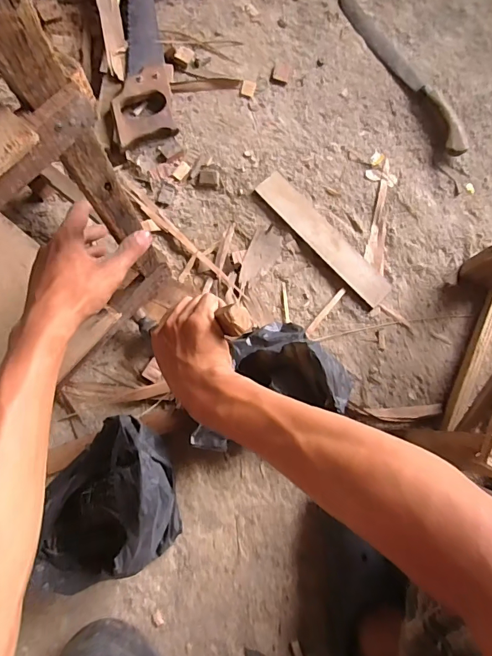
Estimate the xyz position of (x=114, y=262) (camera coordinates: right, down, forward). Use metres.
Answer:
(-0.123, -0.062, 0.395)

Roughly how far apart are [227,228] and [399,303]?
0.975 feet

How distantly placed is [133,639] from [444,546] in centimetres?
44.5

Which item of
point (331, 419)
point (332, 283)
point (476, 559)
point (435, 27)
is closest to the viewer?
point (476, 559)

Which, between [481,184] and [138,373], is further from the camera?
[481,184]

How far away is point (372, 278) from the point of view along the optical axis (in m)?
0.67

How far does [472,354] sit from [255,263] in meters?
0.35

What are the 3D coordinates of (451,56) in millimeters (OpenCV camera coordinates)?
(366, -483, 743)

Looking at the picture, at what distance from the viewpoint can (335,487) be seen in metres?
0.28

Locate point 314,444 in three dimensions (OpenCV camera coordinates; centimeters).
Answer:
(4.9, 8.4, 30.2)

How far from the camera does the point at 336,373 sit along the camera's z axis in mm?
546

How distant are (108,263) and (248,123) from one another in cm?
42.9

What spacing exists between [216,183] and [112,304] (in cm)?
26.9

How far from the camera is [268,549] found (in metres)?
0.57

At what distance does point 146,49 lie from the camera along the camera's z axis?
0.67 m

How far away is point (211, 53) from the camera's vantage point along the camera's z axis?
703mm

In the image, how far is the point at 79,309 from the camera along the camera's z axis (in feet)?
1.20

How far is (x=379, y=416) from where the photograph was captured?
2.012 feet

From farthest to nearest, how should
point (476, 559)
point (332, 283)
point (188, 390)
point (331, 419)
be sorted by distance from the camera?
point (332, 283) → point (188, 390) → point (331, 419) → point (476, 559)

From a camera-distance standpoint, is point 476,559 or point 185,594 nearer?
point 476,559

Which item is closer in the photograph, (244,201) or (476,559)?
(476,559)

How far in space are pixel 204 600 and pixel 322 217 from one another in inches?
22.51

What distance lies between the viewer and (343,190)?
69.0cm
